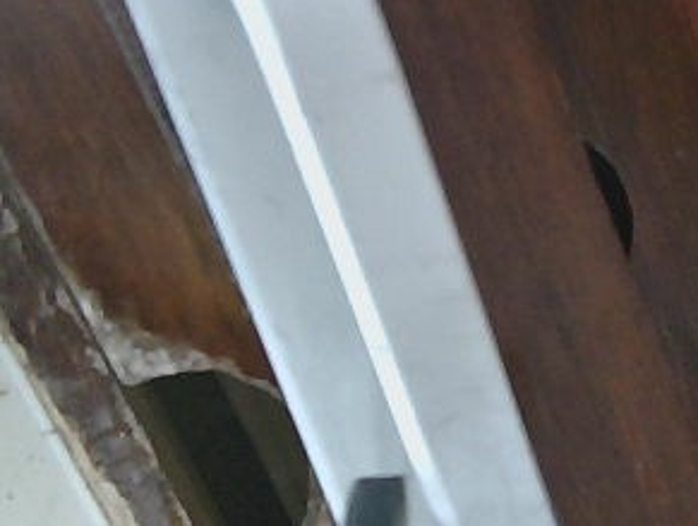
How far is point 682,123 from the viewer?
21.4 centimetres

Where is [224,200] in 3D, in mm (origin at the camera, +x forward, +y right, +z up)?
(170, -18, 9)

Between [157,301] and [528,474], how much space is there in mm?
71

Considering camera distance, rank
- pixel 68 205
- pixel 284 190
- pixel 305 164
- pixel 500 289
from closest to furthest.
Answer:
pixel 305 164 < pixel 284 190 < pixel 68 205 < pixel 500 289

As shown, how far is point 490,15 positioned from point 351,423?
0.259ft

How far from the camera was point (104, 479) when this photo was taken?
193 mm

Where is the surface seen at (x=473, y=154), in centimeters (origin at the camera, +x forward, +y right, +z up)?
(20.4, 2.3, 2.0)

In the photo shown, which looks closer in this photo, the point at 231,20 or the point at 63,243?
the point at 231,20

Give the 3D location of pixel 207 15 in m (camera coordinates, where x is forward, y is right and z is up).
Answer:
(0.164, -0.020, 0.035)

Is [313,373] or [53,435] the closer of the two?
[313,373]

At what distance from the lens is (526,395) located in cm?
21.3

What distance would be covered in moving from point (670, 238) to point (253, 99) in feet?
0.311

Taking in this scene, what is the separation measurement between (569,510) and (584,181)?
0.213ft

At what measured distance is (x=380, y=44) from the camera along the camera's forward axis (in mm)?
147

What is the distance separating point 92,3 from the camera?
0.184 metres

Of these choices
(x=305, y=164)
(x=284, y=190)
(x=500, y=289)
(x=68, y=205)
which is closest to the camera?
(x=305, y=164)

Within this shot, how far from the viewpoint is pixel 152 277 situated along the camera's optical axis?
0.193 metres

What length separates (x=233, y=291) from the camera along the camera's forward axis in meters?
0.196

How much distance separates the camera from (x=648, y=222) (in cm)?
21.5

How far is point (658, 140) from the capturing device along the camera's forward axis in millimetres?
213

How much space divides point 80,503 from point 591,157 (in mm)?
111

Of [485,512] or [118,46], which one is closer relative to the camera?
[485,512]
